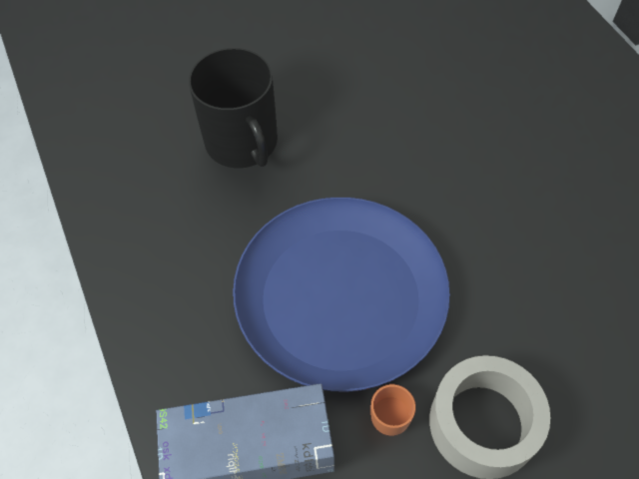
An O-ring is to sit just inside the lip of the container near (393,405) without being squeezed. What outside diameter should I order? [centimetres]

About 3.9 cm.

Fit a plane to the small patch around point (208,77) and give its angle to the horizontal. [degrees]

About 90 deg.

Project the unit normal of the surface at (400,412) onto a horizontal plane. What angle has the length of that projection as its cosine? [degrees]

About 90 deg.

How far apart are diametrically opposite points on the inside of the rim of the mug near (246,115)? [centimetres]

About 9.1 cm.

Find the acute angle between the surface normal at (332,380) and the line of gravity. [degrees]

About 32 deg.

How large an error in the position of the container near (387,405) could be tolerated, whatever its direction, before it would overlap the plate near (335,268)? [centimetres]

About 0.4 cm.

